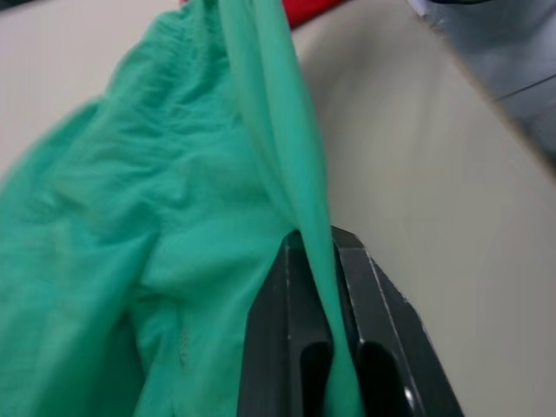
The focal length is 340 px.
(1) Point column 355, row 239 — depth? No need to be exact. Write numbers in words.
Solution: Eight centimetres.
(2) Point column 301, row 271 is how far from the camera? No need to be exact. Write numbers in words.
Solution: Seven centimetres.
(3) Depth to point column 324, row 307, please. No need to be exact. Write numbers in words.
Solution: Six centimetres.
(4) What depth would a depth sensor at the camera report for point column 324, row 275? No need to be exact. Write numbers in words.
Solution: Seven centimetres.
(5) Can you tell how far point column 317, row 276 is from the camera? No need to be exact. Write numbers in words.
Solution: Seven centimetres.
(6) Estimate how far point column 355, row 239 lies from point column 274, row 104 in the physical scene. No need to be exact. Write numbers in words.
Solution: Four centimetres.
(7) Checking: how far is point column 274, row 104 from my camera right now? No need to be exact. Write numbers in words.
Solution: Eight centimetres.
